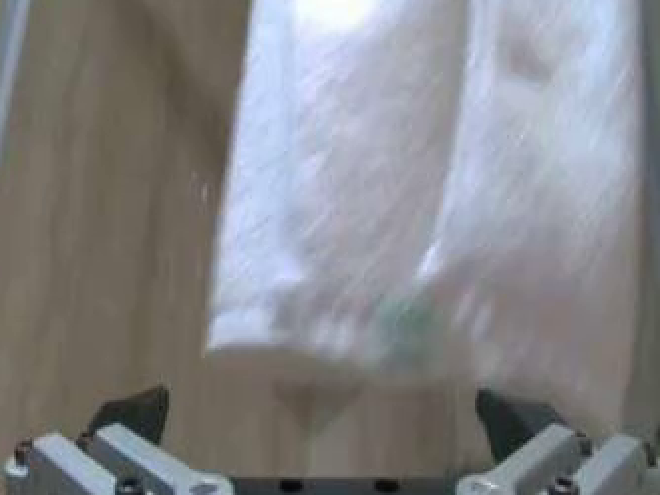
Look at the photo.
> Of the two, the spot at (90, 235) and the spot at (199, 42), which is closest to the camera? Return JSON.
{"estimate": "spot at (90, 235)"}
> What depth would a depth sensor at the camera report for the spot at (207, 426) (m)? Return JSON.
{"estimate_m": 1.166}
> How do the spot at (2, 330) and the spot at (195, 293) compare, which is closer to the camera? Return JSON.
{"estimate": "spot at (2, 330)"}
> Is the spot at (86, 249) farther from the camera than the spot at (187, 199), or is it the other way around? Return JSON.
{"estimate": "spot at (187, 199)"}
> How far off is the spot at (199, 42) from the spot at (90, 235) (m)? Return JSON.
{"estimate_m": 0.400}
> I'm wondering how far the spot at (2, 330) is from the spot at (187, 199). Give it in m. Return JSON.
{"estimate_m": 0.387}
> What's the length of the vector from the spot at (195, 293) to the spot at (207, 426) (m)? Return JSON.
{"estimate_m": 0.181}
